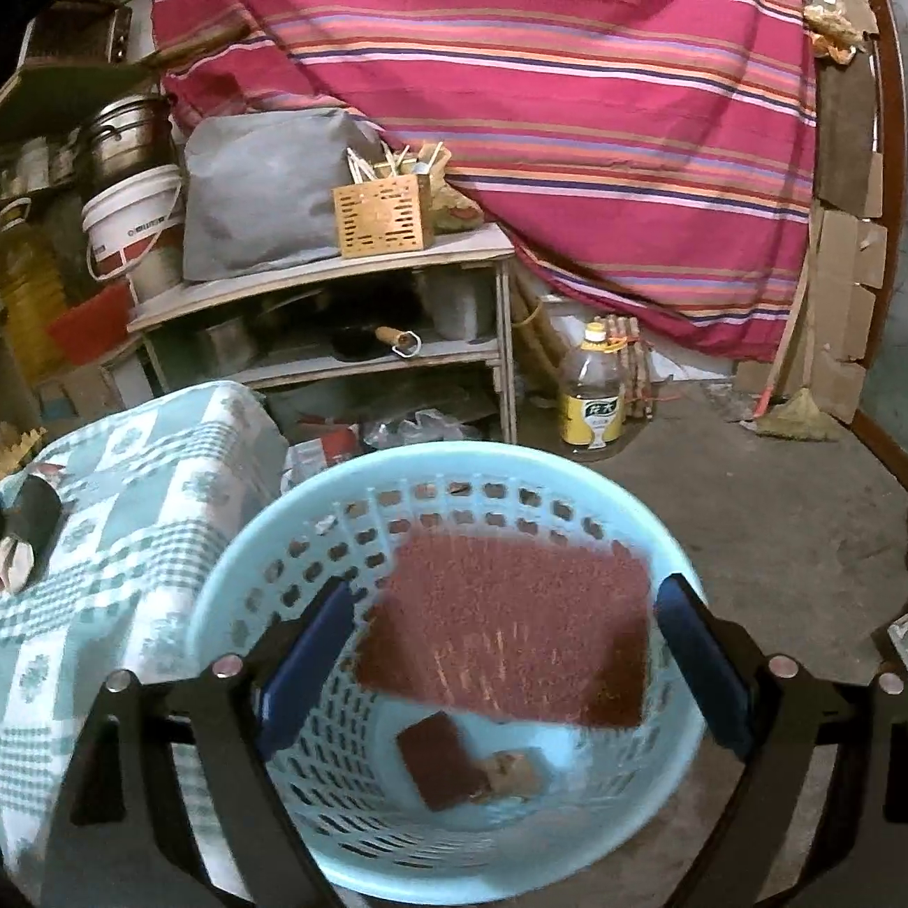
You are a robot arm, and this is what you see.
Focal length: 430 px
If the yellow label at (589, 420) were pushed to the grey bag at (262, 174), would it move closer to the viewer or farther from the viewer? closer
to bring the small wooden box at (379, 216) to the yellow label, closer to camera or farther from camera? farther
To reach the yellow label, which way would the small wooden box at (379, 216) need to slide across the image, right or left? right
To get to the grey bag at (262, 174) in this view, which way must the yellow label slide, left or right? left
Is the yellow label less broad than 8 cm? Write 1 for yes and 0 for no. 0
